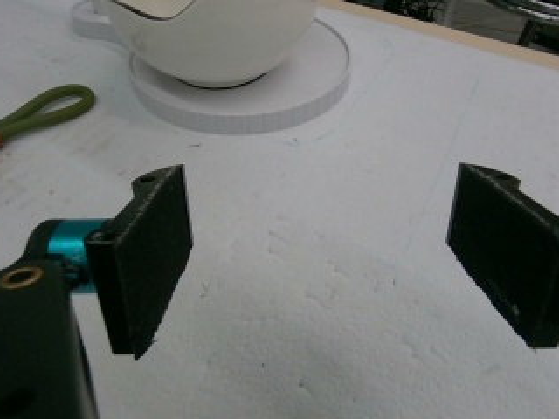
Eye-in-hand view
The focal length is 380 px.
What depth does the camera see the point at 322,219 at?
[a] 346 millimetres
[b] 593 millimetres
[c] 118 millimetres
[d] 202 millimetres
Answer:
[d] 202 millimetres
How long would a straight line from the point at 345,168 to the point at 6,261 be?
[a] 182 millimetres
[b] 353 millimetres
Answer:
[a] 182 millimetres
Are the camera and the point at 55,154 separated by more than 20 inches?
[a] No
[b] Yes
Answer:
[a] No
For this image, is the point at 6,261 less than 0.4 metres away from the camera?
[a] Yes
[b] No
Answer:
[a] Yes
